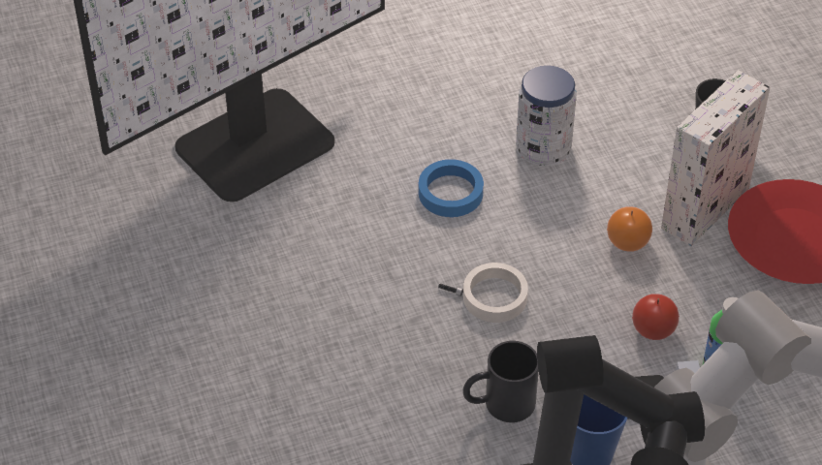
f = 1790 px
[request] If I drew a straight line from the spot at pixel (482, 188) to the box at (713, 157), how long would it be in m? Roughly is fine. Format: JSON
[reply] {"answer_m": 0.4}
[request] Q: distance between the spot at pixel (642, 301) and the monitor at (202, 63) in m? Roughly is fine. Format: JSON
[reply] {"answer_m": 0.7}
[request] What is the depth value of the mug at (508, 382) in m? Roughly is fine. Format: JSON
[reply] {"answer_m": 2.5}
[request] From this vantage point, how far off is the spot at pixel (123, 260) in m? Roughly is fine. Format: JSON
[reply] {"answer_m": 2.7}
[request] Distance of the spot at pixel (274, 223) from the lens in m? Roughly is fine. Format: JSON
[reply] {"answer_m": 2.8}
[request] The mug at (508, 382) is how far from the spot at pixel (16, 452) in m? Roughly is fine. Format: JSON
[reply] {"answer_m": 0.7}
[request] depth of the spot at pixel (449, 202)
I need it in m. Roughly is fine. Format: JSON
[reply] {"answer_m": 2.8}
